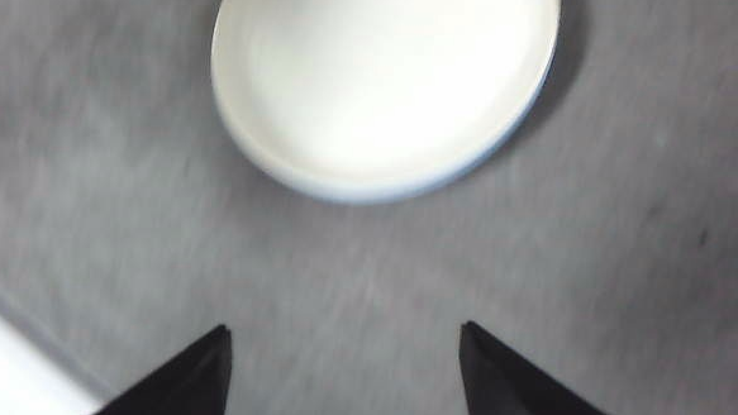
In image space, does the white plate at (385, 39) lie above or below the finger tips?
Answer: Above
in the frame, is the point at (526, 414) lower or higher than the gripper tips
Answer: Lower
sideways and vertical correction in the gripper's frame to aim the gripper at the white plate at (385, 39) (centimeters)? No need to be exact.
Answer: 3 cm right, 4 cm up
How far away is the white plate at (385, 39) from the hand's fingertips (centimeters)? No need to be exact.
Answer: Approx. 27 cm
